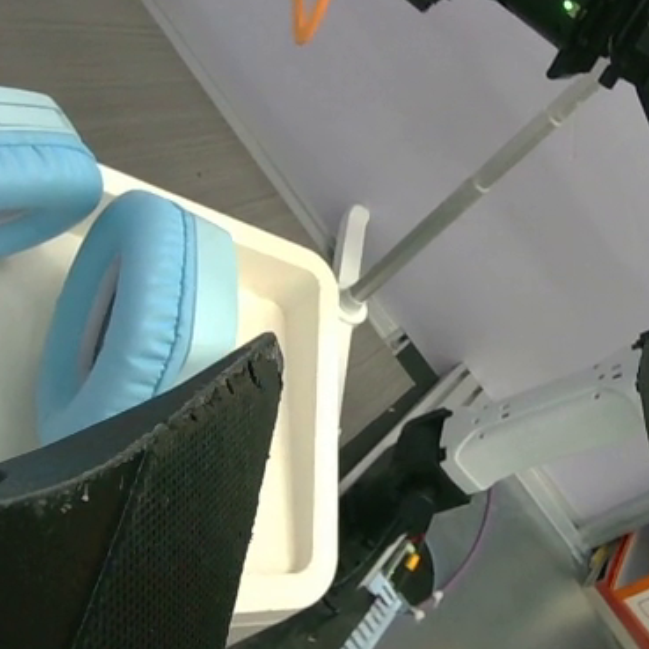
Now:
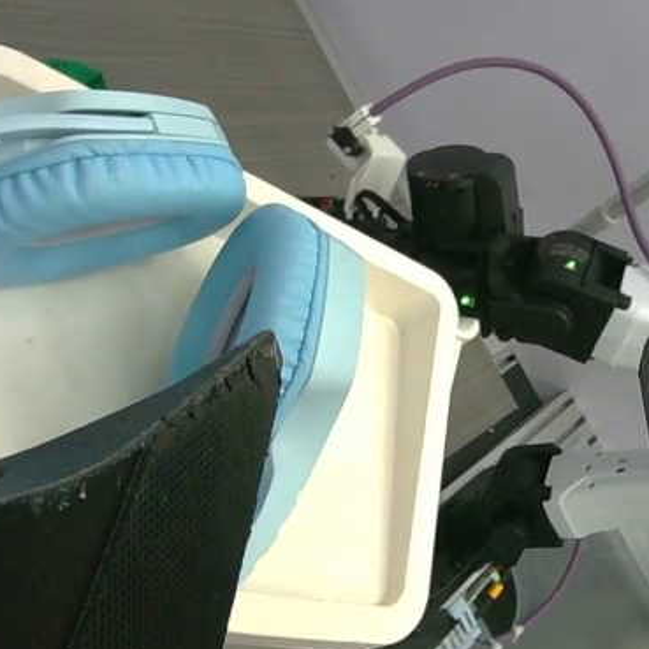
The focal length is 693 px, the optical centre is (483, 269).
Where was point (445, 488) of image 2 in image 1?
[351, 468]
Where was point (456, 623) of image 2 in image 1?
[376, 598]
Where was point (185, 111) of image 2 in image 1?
[25, 101]
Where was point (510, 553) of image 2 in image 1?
[420, 520]
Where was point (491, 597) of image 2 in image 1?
[408, 568]
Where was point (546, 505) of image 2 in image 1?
[443, 464]
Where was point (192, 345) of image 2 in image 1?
[62, 341]
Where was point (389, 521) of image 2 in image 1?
[290, 493]
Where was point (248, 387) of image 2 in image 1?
on the gripper
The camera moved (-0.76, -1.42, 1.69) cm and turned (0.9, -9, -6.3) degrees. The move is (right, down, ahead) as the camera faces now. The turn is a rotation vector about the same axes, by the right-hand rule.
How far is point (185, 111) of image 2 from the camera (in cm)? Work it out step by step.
In image 1: (25, 101)
Lens distortion: too large to triangulate
Depth ≈ 26.1 cm
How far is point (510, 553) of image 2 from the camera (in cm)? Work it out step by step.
In image 1: (420, 520)
Lens distortion: small
With the camera's turn undone = (420, 520) rotated by (-0.9, 9, 6.3) degrees = (501, 529)
Shift in y = 529 − 553 = -24 px
Pixels from centre = 529 − 269 = 260 px
Depth = (focal length × move down − pixels from centre × move ahead) ÷ shift = (693 × (-1.42) − 260 × 1.69) ÷ (-24) = (-984.06 − 439.4) ÷ (-24) = -1423.46 ÷ (-24) = 59.3 cm
